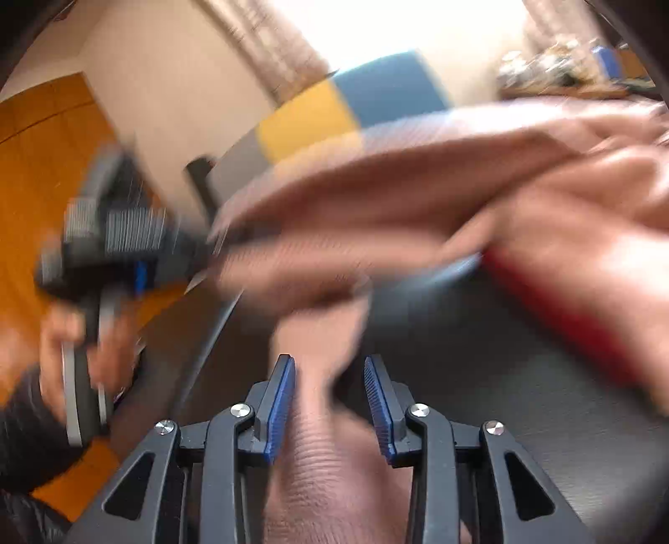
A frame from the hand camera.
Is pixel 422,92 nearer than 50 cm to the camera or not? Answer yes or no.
no

